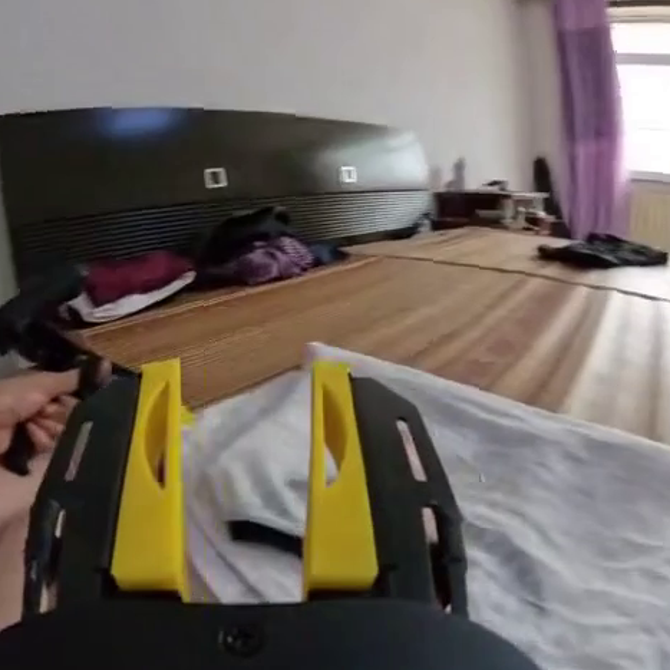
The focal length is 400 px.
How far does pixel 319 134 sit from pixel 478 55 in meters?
3.114

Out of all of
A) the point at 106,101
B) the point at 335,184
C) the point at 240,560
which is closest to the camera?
the point at 240,560

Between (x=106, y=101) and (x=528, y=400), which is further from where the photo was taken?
(x=106, y=101)

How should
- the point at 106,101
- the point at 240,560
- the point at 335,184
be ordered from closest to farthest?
1. the point at 240,560
2. the point at 106,101
3. the point at 335,184

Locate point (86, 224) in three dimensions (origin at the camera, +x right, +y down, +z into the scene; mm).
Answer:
(-1083, -495, 1518)

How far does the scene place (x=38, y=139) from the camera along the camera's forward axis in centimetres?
127.7

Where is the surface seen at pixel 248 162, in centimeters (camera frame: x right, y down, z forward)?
(-45.3, -96.9, 211.1)

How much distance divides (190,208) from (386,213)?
164.9cm

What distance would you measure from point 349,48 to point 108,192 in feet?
7.140

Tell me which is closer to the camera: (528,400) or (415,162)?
(528,400)

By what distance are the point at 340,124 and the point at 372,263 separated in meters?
1.402

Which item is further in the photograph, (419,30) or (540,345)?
(419,30)

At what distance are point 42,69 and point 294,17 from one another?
1705 millimetres

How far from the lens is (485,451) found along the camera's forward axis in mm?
516

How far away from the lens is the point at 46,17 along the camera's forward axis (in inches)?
46.47

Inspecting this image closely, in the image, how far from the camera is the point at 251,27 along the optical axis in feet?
6.579

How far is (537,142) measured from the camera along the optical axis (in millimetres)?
5502

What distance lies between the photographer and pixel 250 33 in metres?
2.009

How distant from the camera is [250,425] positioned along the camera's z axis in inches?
22.44

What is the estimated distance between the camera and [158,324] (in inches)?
41.57

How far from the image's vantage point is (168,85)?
173.7 centimetres

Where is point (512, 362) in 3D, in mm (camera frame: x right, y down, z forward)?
(380, 58, 837)

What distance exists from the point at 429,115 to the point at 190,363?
3.621m
